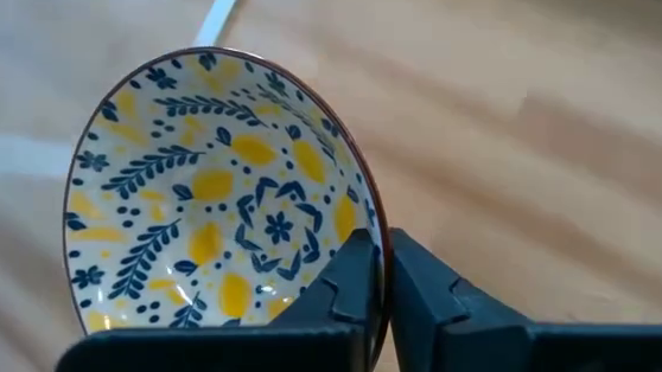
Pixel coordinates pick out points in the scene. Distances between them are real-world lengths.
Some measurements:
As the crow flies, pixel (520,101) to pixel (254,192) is 0.15 m.
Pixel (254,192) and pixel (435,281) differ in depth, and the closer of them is pixel (435,281).
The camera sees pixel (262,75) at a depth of 0.11 m.
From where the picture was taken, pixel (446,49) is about 0.21 m away.
